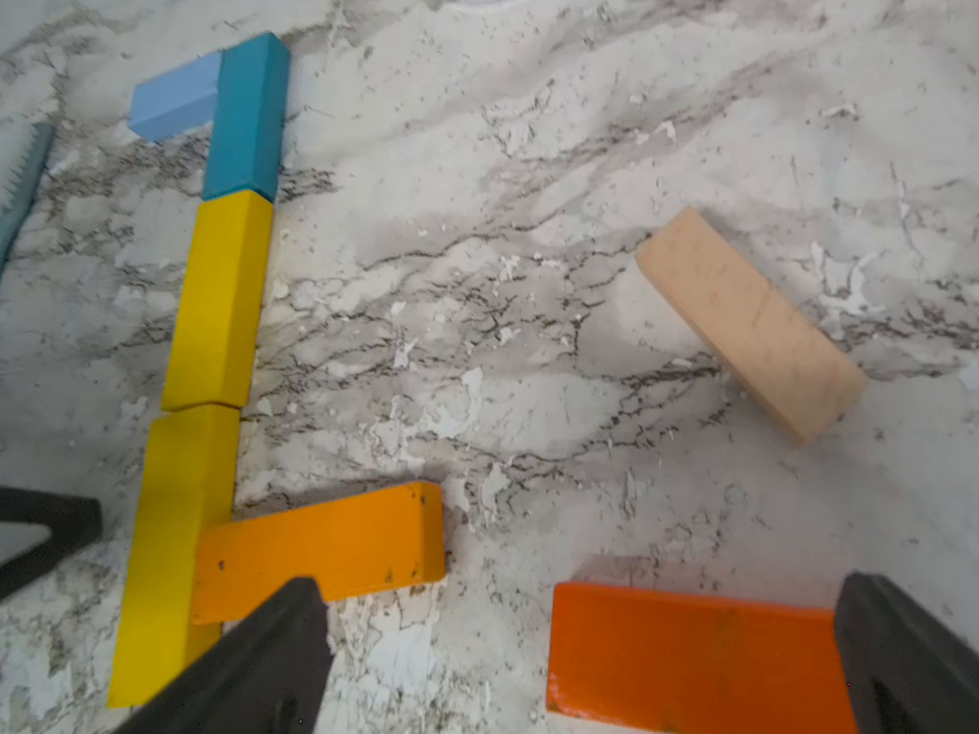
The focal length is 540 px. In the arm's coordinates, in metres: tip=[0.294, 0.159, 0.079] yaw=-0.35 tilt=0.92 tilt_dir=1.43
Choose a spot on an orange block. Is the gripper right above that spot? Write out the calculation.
Orange block: at (709, 668)
Where the gripper would land: (628, 598)
Offset right in the image ≈ 0.020 m
Offset up in the image ≈ -0.014 m
Image right, in the arm's axes = (cos(yaw), sin(yaw)) = (cos(-0.35), sin(-0.35)) = (0.939, -0.343)
Image up, in the arm's axes = (-sin(yaw), cos(yaw)) = (0.343, 0.939)
Move = offset right * image right + offset up * image up = 0.020 * (0.939, -0.343) + (-0.014) * (0.343, 0.939) = (0.014, -0.020) m
New position = tip + move = (0.294, 0.159) + (0.014, -0.020) = (0.308, 0.139) m
Distance to move = sqrt(0.014^2 + (-0.020)^2) = 0.024 m
Lined up (within 0.02 m)? 0.024 >= 0.02, so no
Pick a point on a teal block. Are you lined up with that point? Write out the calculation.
Teal block: at (253, 72)
Where the gripper would land: (628, 598)
Offset right in the image ≈ -0.183 m
Offset up in the image ≈ 0.218 m
Image right, in the arm's axes = (cos(yaw), sin(yaw)) = (cos(-0.35), sin(-0.35)) = (0.939, -0.343)
Image up, in the arm's axes = (-sin(yaw), cos(yaw)) = (0.343, 0.939)
Move = offset right * image right + offset up * image up = -0.183 * (0.939, -0.343) + 0.218 * (0.343, 0.939) = (-0.097, 0.267) m
New position = tip + move = (0.294, 0.159) + (-0.097, 0.267) = (0.197, 0.426) m
Distance to move = sqrt((-0.097)^2 + 0.267^2) = 0.284 m
Lined up (within 0.02 m)? 0.284 >= 0.02, so no
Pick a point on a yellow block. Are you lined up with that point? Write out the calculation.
Yellow block: at (210, 346)
Where the gripper would land: (628, 598)
Offset right in the image ≈ -0.168 m
Offset up in the image ≈ 0.081 m
Image right, in the arm's axes = (cos(yaw), sin(yaw)) = (cos(-0.35), sin(-0.35)) = (0.939, -0.343)
Image up, in the arm's axes = (-sin(yaw), cos(yaw)) = (0.343, 0.939)
Move = offset right * image right + offset up * image up = -0.168 * (0.939, -0.343) + 0.081 * (0.343, 0.939) = (-0.130, 0.134) m
New position = tip + move = (0.294, 0.159) + (-0.130, 0.134) = (0.164, 0.293) m
Distance to move = sqrt((-0.130)^2 + 0.134^2) = 0.187 m
Lined up (within 0.02 m)? 0.187 >= 0.02, so no
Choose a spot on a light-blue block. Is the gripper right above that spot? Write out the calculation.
Light-blue block: at (178, 98)
Where the gripper would land: (628, 598)
Offset right in the image ≈ -0.231 m
Offset up in the image ≈ 0.214 m
Image right, in the arm's axes = (cos(yaw), sin(yaw)) = (cos(-0.35), sin(-0.35)) = (0.939, -0.343)
Image up, in the arm's axes = (-sin(yaw), cos(yaw)) = (0.343, 0.939)
Move = offset right * image right + offset up * image up = -0.231 * (0.939, -0.343) + 0.214 * (0.343, 0.939) = (-0.144, 0.280) m
New position = tip + move = (0.294, 0.159) + (-0.144, 0.280) = (0.150, 0.439) m
Distance to move = sqrt((-0.144)^2 + 0.280^2) = 0.315 m
Lined up (within 0.02 m)? 0.315 >= 0.02, so no
